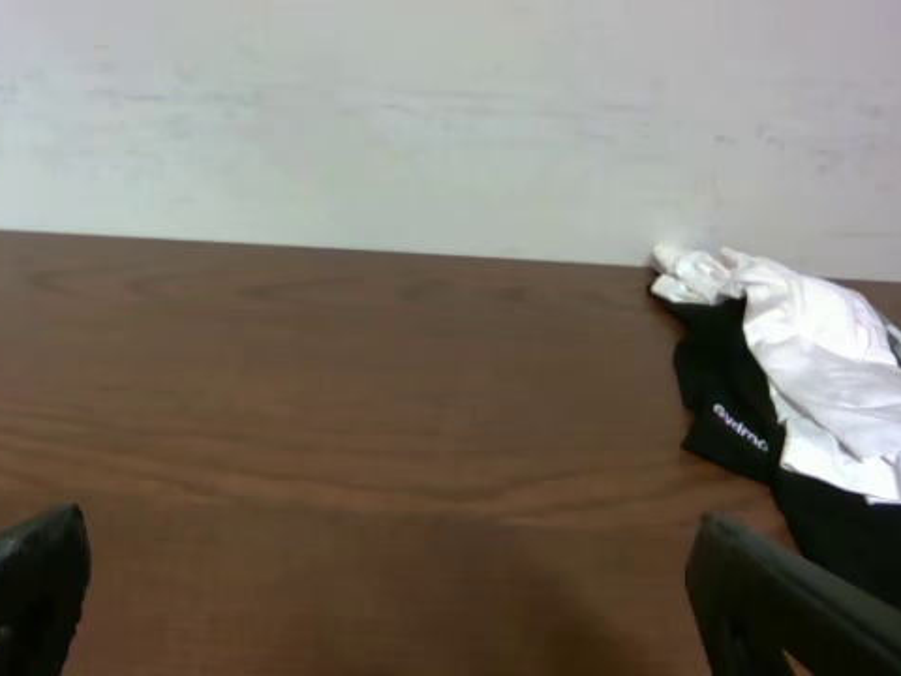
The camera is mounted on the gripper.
tool tip to the white cloth at x=888, y=440 (cm):
37.7
camera-to-black garment at x=879, y=543 distance (cm):
30.2
the black garment at x=879, y=543 offset from gripper (L/R) (cm):
right 24.5
